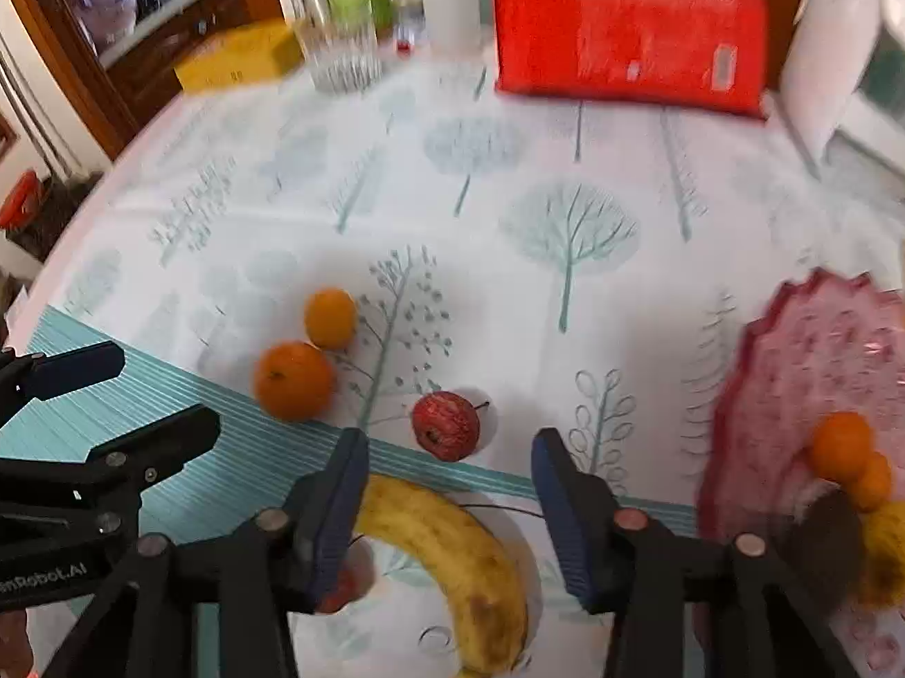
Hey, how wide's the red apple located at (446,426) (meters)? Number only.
0.036
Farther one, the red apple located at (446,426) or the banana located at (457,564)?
red apple
